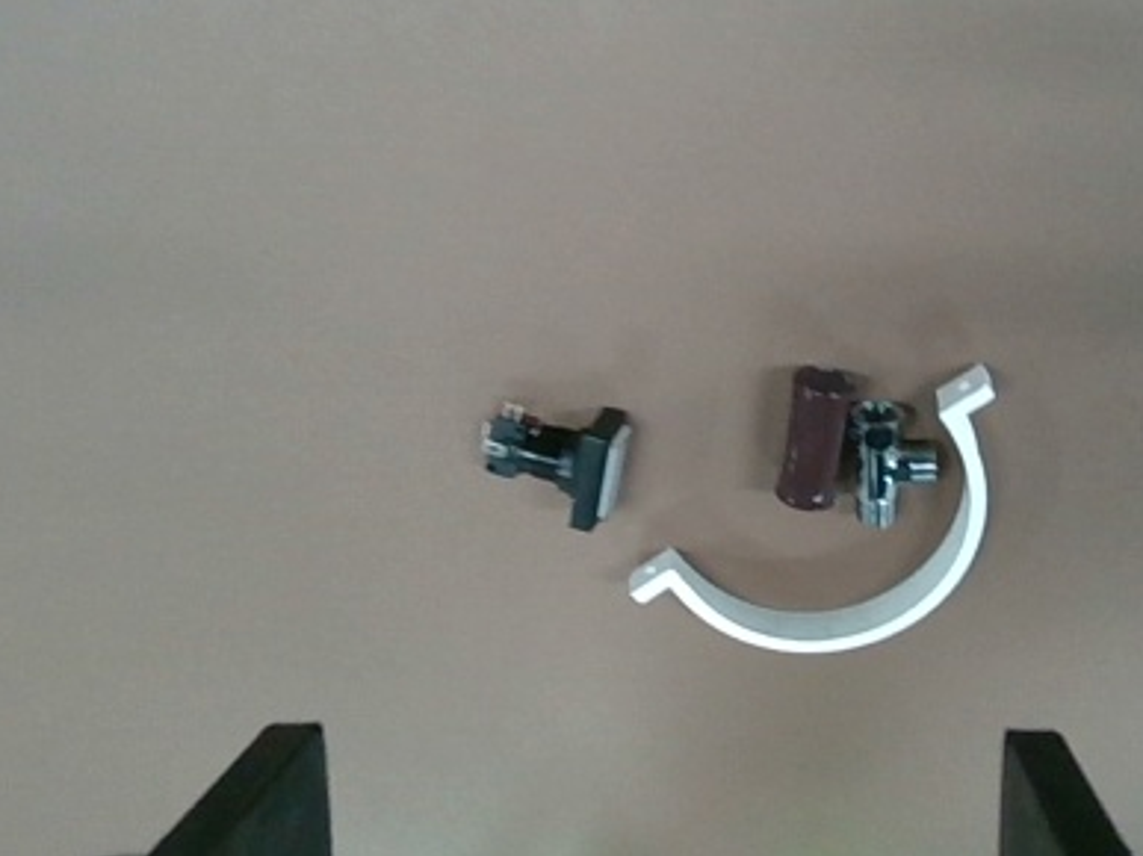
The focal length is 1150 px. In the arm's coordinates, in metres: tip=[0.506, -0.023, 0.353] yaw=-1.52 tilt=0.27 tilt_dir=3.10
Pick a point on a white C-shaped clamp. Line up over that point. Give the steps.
White C-shaped clamp: at (790, 630)
Where the gripper would land: (729, 218)
Gap right in the image ≈ 0.024 m
Gap up in the image ≈ -0.208 m
Image right, in the arm's axes = (cos(yaw), sin(yaw)) = (cos(-1.52), sin(-1.52)) = (0.051, -0.999)
Image up, in the arm's axes = (-sin(yaw), cos(yaw)) = (0.999, 0.051)
Move = gap right × image right + gap up × image up = 0.024 × (0.051, -0.999) + (-0.208) × (0.999, 0.051) = (-0.207, -0.035) m
Goal = tip + move = (0.506, -0.023) + (-0.207, -0.035) = (0.299, -0.058) m
Length of the move = √((-0.207)² + (-0.035)²) = 0.210 m
Lined up before the move (within 0.02 m)? 0.210 ≥ 0.02, so no
